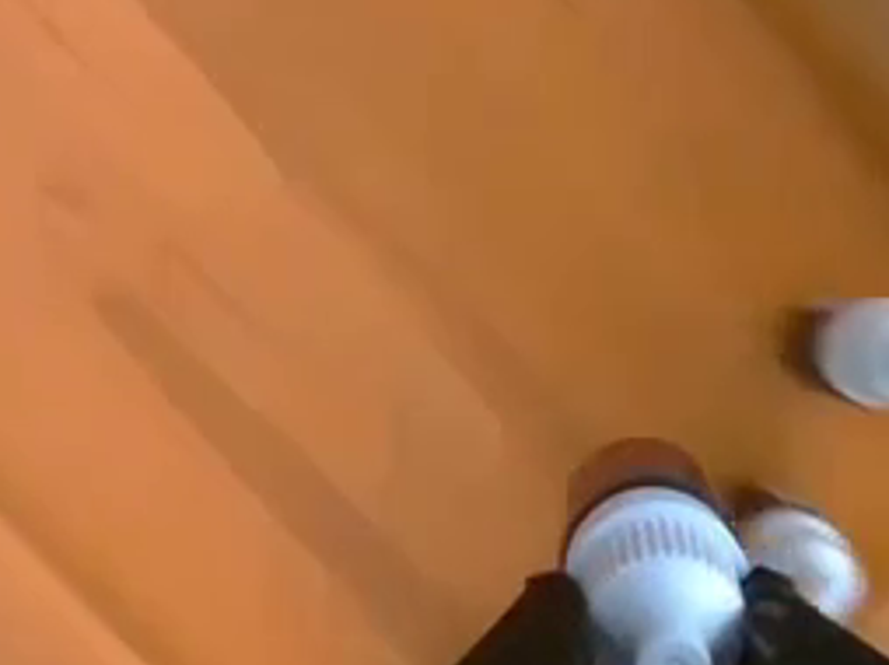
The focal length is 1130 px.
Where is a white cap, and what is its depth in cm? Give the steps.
Location: (883, 355)
Opposite edges: (885, 299), (885, 407)
Apparent span = 407 - 299 = 108 px
Physical span: about 1.7 cm
Depth = focal length * physical span / apparent span = 1130 * 1.7 / 108 = 17.8 cm
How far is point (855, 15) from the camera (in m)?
0.195
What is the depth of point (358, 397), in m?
0.213
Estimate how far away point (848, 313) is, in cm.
18.7
